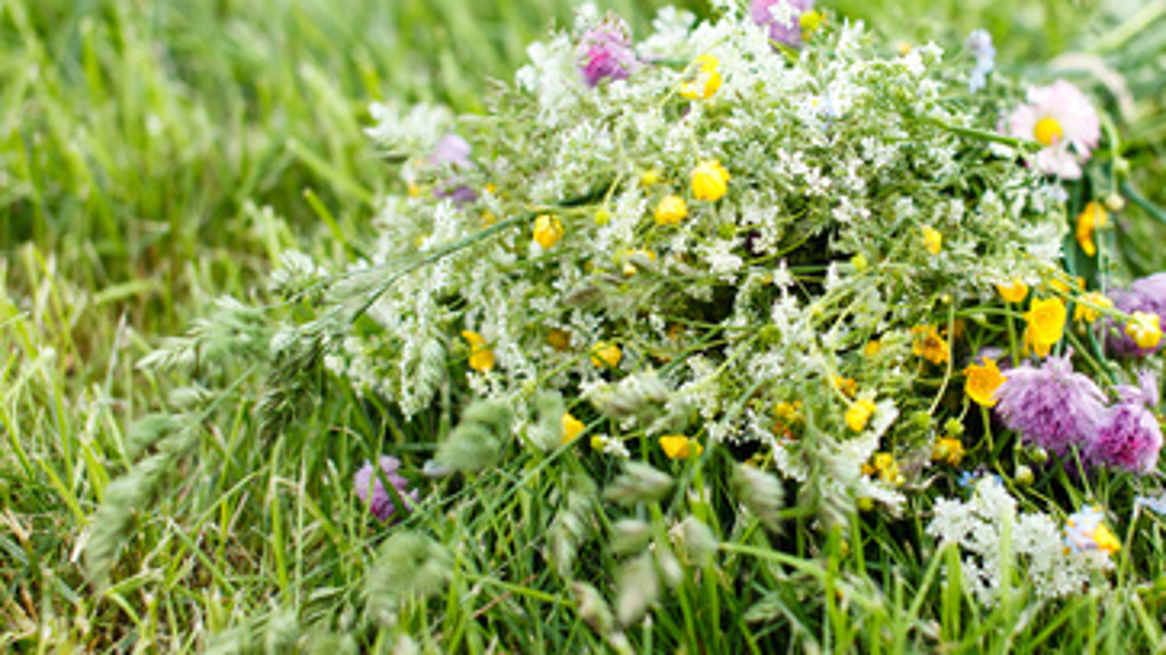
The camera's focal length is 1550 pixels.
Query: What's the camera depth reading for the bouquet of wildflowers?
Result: 0.491 m
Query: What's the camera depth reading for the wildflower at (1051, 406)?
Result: 0.463 m
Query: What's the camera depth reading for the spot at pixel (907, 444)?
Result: 0.463 m
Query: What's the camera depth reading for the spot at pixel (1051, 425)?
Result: 0.465 m
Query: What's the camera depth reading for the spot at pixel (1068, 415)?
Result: 0.462 m
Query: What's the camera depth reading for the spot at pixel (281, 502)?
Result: 0.502 m
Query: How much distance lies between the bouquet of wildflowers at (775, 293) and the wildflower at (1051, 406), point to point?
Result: 0.092 m
